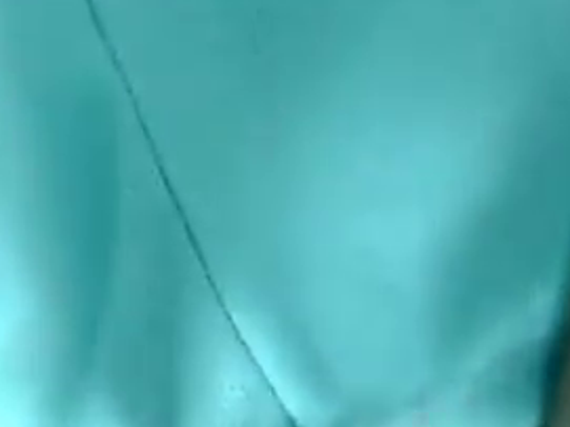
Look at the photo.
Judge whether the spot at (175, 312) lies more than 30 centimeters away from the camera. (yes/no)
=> No
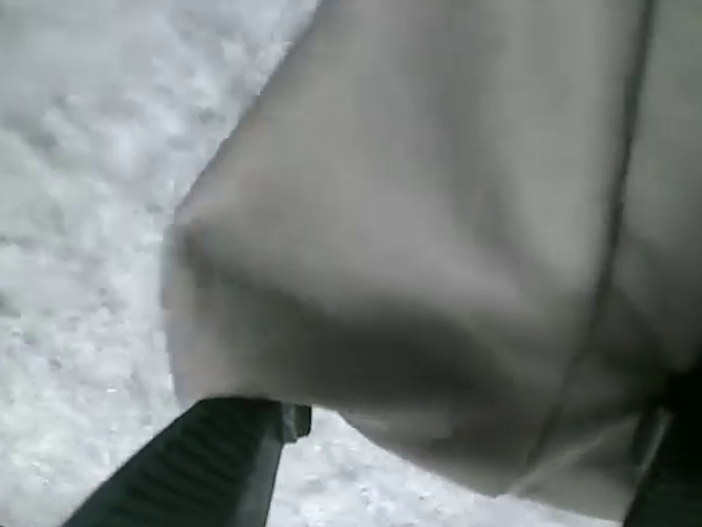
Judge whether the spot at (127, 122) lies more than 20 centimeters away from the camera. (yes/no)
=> No
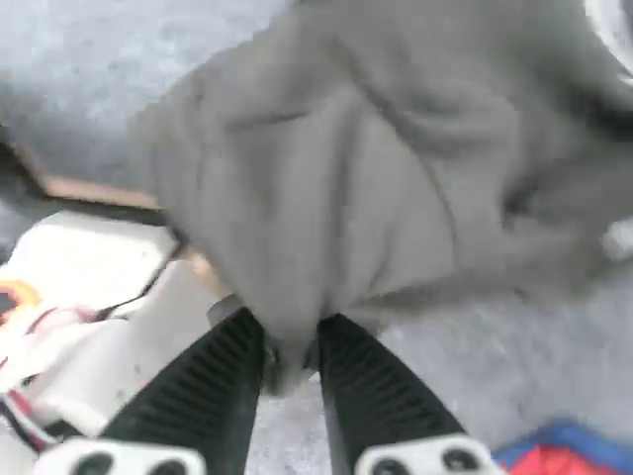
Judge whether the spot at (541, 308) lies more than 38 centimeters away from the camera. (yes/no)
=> No
